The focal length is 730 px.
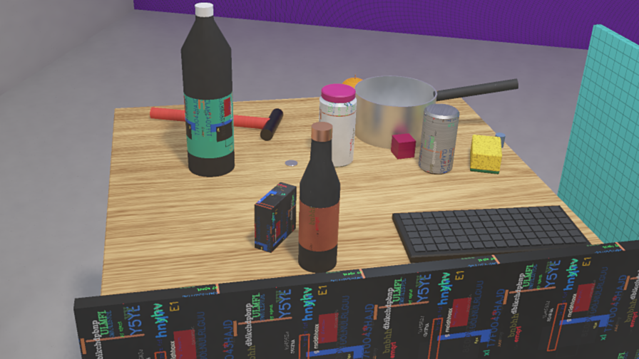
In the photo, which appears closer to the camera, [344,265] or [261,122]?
[344,265]

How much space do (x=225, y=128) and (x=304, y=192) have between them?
332mm

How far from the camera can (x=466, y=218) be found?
4.023 ft

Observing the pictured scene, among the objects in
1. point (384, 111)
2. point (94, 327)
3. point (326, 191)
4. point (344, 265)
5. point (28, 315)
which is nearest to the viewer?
point (94, 327)

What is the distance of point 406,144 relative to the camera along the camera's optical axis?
56.45 inches

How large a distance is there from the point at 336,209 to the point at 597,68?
3.350 feet

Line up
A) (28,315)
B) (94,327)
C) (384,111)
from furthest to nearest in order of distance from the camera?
(28,315), (384,111), (94,327)

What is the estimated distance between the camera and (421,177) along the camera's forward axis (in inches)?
54.42

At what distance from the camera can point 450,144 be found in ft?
4.478

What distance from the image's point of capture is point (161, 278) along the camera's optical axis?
1.085m

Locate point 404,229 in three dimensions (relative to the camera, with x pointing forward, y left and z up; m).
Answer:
(1.197, -0.139, -0.081)

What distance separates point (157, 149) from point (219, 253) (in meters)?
0.390

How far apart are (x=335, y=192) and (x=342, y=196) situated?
26.3 cm

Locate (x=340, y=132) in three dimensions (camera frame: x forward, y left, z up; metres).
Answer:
(1.365, -0.039, 0.088)

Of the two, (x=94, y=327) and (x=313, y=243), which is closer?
(x=94, y=327)

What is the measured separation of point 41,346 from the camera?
2.181 metres

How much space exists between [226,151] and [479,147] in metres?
0.484

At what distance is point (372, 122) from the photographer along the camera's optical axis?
1.471m

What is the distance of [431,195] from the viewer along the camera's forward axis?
4.344 ft

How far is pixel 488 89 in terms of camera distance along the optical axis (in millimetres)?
1502

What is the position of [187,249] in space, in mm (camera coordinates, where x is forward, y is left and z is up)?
(1152, 207, -111)

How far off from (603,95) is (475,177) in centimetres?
58.1
